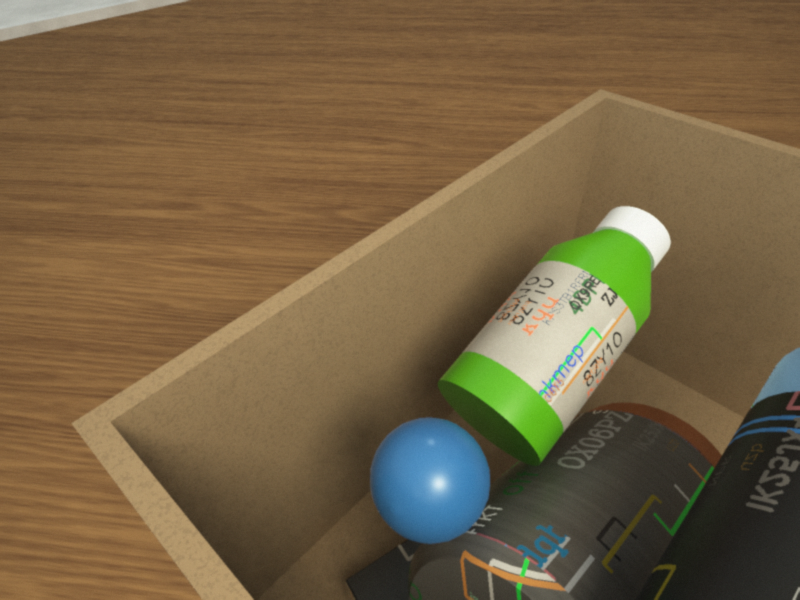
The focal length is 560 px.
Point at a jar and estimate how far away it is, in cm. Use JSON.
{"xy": [576, 514], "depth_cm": 18.6}
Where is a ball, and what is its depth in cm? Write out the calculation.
Location: (429, 480)
Opposite edges: (402, 424), (457, 535)
Size in the image = √((457 - 402)² + (535 - 424)²) = 124 px
True size ≈ 3.8 cm
Depth = focal length × true size / size in the image = 560 × 3.8 / 124 = 17.2 cm
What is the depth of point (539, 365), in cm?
20.2
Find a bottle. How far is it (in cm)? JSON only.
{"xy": [558, 335], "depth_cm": 20.6}
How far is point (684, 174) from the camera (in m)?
0.299
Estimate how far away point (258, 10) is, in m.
0.977
